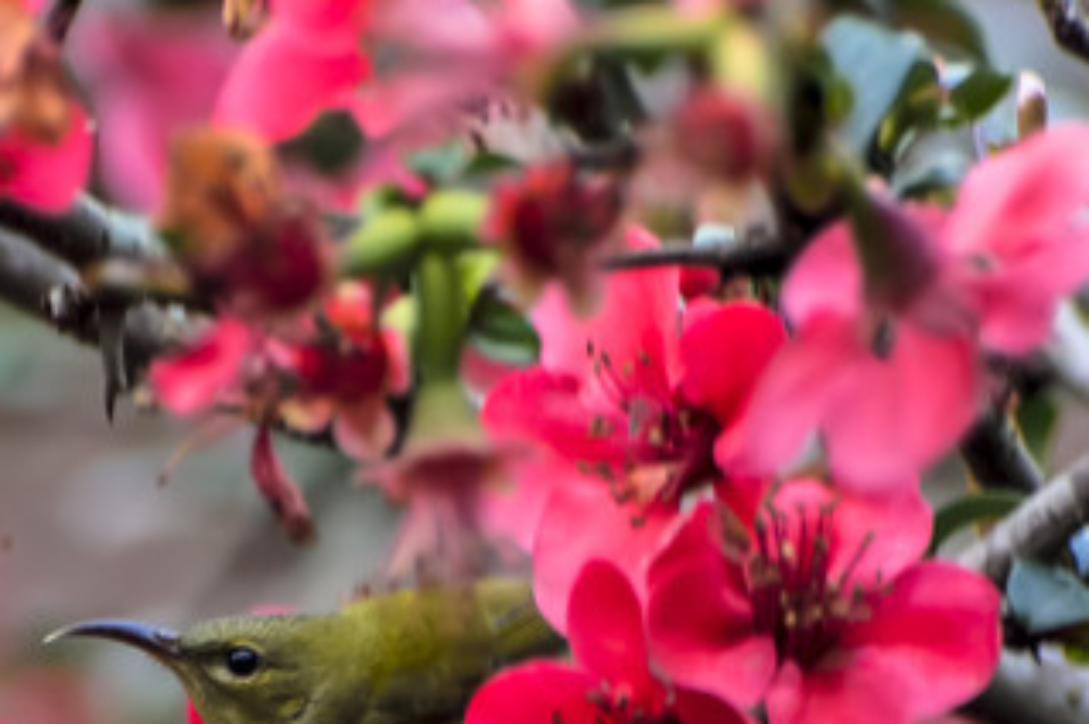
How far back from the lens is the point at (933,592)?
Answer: approximately 13.2 inches
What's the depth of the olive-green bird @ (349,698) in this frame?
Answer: approximately 18.3 inches
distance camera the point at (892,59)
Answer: approximately 13.7 inches
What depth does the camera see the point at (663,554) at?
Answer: approximately 13.0 inches
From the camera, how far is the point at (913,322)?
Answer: approximately 11.4 inches
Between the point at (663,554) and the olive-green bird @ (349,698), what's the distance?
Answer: approximately 5.5 inches
